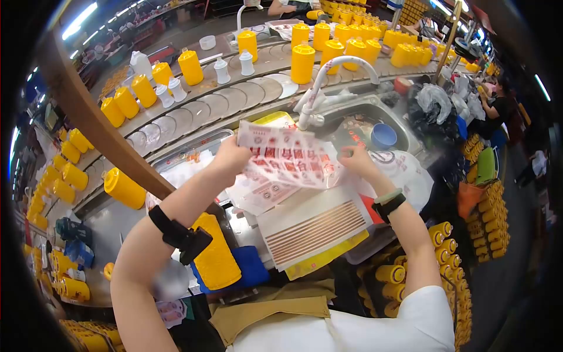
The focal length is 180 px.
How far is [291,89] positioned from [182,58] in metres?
0.510

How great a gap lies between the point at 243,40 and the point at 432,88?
35.23 inches

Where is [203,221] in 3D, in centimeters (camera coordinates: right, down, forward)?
(-17.0, 10.3, 32.6)

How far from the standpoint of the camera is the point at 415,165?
0.551 metres

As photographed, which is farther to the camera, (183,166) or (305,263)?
(183,166)

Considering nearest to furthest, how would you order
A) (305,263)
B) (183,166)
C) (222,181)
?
(222,181) < (305,263) < (183,166)

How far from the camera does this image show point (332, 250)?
417 mm

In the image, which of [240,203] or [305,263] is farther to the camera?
[240,203]

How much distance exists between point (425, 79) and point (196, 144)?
1344 millimetres

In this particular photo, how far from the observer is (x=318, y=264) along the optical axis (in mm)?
403

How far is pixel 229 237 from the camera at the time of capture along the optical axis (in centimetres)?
43.5

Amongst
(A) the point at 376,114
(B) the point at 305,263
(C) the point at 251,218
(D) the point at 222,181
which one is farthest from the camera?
(A) the point at 376,114

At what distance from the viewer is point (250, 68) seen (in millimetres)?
685

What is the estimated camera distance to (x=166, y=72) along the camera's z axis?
552mm

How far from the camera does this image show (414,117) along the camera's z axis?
641 mm

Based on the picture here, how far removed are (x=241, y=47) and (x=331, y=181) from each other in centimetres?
73.0

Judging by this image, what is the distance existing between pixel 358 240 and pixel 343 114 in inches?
19.64

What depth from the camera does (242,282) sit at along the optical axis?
1.079 ft

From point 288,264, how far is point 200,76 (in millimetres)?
846

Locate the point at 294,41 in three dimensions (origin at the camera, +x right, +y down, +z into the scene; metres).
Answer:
(0.038, -0.688, 0.786)

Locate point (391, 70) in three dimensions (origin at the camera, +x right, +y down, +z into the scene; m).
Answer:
(0.647, -0.616, 0.854)

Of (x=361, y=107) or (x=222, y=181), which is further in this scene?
(x=361, y=107)

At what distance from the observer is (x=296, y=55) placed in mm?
605
